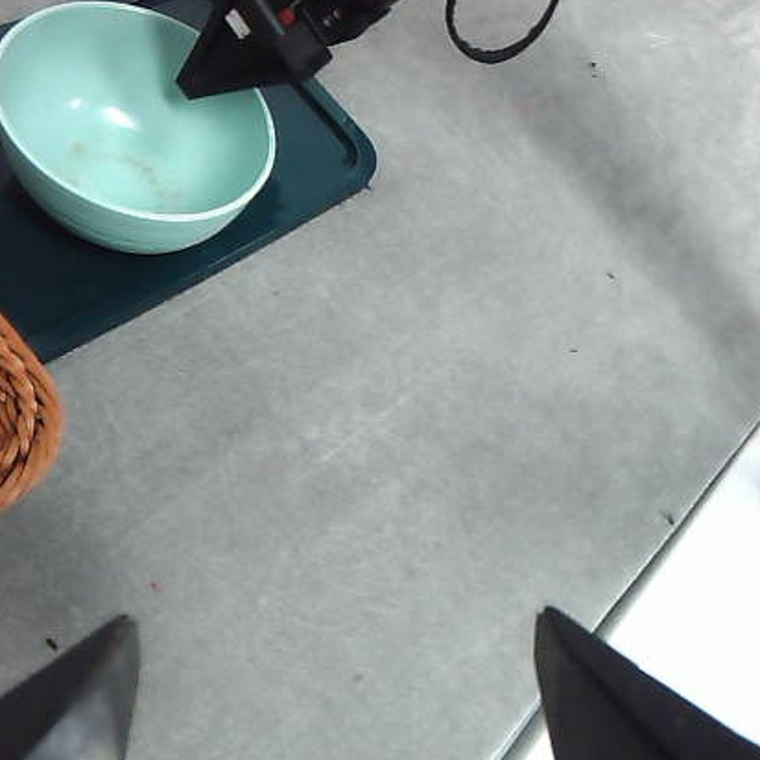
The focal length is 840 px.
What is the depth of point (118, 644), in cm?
11.2
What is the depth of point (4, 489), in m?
0.268
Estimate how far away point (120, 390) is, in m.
0.365
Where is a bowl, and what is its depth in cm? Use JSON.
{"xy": [139, 166], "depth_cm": 41.9}
